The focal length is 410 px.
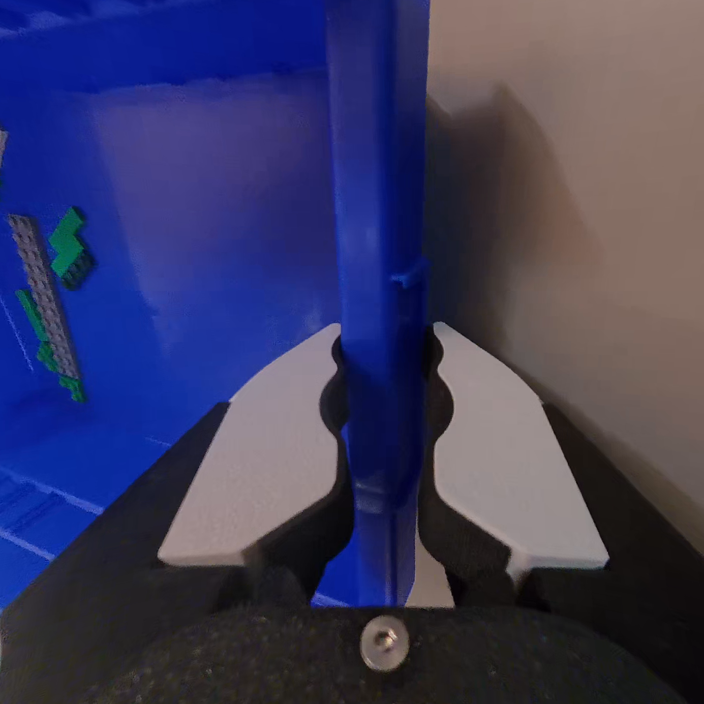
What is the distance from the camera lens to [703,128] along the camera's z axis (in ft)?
0.263

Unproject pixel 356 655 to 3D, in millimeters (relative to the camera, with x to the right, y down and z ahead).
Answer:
(1, 36, 47)

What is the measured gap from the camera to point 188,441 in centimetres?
8.5

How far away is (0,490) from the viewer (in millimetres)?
237

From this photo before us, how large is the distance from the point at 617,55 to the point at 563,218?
36 mm

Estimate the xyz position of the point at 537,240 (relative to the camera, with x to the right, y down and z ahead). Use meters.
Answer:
(0.053, -0.032, 0.113)

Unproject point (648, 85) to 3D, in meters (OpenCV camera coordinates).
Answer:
(0.066, -0.059, 0.085)

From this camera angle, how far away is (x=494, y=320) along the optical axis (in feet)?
0.427

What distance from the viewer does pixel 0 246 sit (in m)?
0.252

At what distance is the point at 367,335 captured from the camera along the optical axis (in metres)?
0.108

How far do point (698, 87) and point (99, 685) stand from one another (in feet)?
0.462

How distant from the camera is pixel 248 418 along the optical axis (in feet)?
0.296

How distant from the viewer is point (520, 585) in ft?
0.199

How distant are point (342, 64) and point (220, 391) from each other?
16.2cm

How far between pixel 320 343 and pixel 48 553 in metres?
0.176

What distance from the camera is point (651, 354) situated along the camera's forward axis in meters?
0.098

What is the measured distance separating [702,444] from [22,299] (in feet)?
1.080
